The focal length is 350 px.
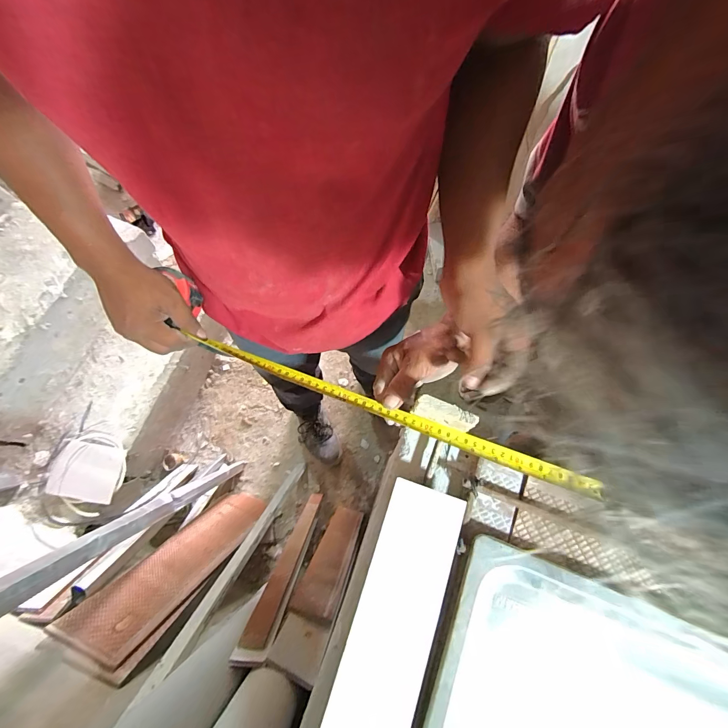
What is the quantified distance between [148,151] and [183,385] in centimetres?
117.1

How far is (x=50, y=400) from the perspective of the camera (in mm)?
1068

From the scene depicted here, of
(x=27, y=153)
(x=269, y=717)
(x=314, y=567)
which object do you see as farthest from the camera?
(x=314, y=567)

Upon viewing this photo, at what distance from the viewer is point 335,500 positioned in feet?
3.836

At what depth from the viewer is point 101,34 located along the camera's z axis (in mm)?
141

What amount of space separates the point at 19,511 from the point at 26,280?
0.635m

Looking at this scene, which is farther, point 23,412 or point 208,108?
point 23,412

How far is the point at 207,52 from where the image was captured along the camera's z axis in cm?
14.7

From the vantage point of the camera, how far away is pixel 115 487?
97.1 cm

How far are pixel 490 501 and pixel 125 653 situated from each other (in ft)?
2.168

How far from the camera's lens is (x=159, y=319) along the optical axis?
40.1 cm

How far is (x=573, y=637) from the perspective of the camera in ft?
1.355

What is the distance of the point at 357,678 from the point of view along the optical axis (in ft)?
1.003

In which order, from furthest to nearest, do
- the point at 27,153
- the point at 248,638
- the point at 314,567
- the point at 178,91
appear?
the point at 314,567
the point at 248,638
the point at 27,153
the point at 178,91

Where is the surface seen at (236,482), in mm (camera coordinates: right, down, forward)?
(-451, 419, 1241)

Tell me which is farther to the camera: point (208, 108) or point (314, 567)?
point (314, 567)

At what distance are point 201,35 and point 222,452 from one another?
1279 millimetres

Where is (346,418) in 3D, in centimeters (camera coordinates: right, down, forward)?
(-6.1, 19.8, 126.2)

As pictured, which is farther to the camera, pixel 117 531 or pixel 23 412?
pixel 23 412

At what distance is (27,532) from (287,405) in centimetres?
71.9

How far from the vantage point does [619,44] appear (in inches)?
8.95

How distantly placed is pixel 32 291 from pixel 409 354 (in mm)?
1090

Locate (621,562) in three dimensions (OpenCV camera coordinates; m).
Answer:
(0.253, 0.195, 0.344)
